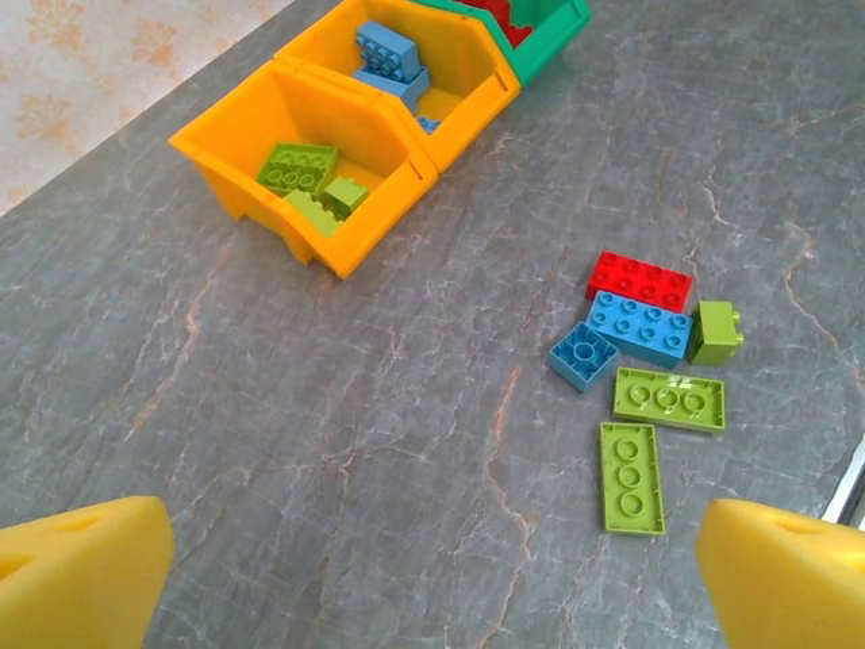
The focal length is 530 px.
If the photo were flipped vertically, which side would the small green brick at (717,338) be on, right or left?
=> right
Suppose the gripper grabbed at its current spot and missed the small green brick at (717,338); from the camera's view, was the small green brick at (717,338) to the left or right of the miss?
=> right
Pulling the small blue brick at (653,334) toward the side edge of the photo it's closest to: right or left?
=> right
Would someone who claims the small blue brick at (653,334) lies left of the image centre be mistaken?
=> yes
